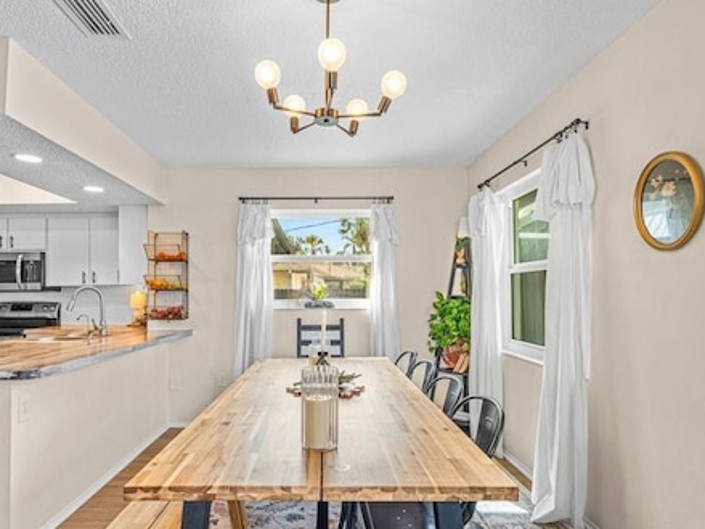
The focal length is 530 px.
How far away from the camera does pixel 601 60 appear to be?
2897 millimetres

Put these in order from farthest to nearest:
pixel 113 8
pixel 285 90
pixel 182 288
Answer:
pixel 182 288 > pixel 285 90 > pixel 113 8

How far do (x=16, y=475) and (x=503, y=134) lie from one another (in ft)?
13.0

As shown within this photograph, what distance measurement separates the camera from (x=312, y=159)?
4956mm

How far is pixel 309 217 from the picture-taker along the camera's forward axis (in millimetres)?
5403

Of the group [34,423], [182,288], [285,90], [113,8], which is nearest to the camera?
[113,8]

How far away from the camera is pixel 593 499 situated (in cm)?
291

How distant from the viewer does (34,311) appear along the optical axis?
5.67 m

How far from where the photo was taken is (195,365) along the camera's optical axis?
5.13 meters

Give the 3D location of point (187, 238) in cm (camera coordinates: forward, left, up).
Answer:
(520, 165, 25)

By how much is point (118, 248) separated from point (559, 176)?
14.2 ft

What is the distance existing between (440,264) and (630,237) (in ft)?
8.84

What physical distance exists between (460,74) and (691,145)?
1315 millimetres

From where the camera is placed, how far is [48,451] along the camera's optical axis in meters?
2.89

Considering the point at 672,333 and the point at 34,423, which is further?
the point at 34,423

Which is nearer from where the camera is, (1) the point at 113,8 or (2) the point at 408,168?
(1) the point at 113,8

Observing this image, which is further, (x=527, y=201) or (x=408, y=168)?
(x=408, y=168)

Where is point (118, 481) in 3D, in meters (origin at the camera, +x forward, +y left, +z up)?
(3.62, 1.66, -1.53)

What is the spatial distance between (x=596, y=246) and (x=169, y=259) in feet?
12.3

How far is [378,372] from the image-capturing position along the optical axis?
3447mm

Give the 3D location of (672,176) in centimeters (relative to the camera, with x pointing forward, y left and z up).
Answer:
(234, -135, 37)

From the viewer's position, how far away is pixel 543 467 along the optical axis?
3081mm

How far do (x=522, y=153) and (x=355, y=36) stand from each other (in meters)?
1.84
